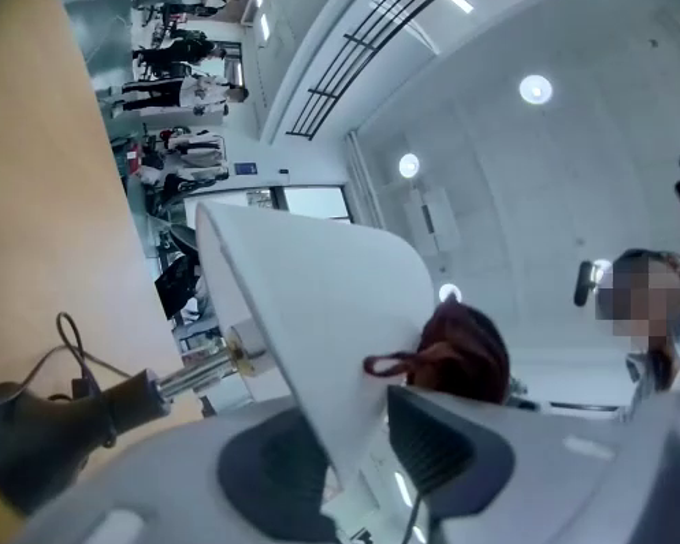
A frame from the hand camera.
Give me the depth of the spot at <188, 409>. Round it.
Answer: 0.4 m
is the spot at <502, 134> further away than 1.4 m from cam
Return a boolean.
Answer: true
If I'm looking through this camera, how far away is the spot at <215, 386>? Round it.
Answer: 2.6 m
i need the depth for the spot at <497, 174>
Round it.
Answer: 3.2 m
